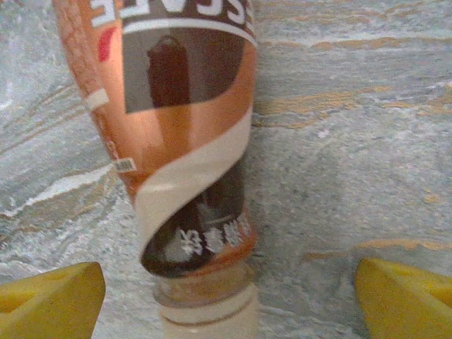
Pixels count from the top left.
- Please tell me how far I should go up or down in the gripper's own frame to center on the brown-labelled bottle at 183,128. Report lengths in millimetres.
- 52 mm up
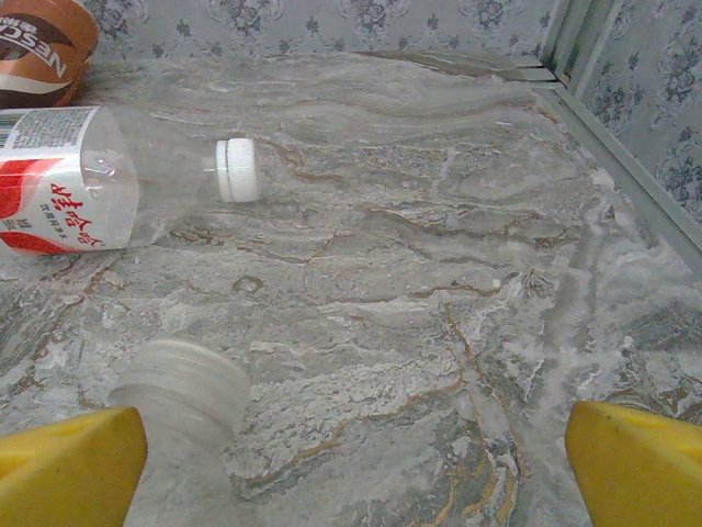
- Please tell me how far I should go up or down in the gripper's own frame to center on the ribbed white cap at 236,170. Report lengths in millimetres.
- 24 mm up
